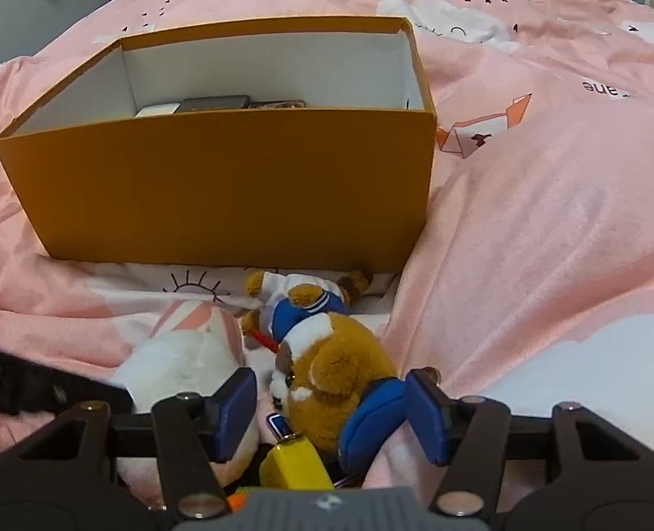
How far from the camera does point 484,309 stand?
0.201 m

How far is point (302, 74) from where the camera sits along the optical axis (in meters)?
0.409

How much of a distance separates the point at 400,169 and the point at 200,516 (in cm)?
21.3

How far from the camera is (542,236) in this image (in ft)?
0.629

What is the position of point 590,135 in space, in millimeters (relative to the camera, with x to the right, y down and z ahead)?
(147, -74, 210)

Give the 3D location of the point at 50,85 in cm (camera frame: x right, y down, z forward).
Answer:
(-40.7, -26.7, 52.2)

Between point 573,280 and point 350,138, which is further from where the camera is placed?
point 350,138

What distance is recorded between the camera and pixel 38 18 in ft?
4.364

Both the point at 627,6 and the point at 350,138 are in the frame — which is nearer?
the point at 350,138

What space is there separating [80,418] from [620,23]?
3.588 feet

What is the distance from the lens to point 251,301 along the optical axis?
28.7 cm

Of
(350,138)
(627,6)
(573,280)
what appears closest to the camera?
(573,280)

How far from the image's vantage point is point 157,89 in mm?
425

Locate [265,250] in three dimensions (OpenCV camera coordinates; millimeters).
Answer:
(-40, -10, 290)

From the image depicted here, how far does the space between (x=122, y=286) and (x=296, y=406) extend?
17.8 cm

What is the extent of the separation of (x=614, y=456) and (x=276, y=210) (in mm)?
227

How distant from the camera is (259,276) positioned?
0.261m

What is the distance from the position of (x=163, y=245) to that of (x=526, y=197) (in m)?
0.232

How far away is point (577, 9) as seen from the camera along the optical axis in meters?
0.712

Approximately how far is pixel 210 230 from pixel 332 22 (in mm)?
233

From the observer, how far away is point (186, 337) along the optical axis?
0.207 metres

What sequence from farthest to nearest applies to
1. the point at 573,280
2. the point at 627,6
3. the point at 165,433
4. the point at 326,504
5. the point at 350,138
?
the point at 627,6 > the point at 350,138 > the point at 573,280 > the point at 165,433 > the point at 326,504
